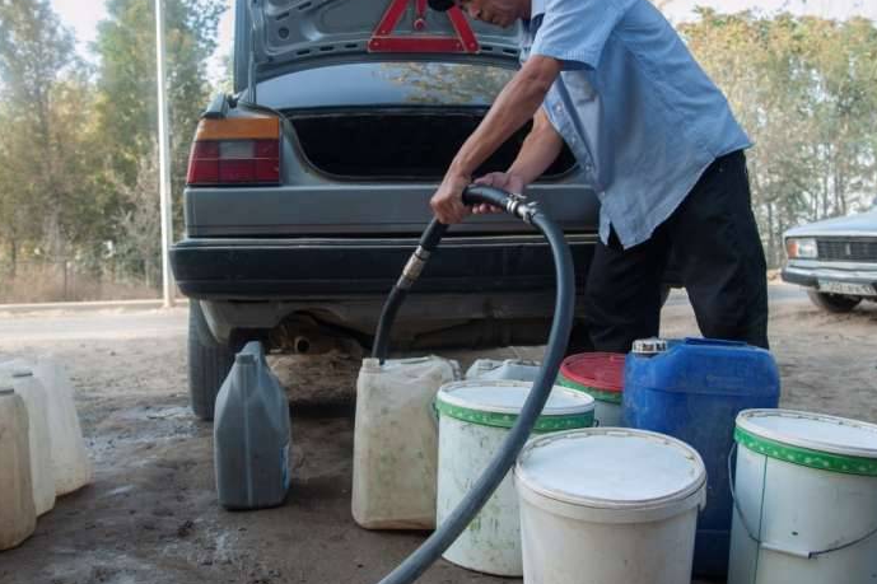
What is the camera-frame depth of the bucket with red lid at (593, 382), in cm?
226.0
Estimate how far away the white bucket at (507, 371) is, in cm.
240.6
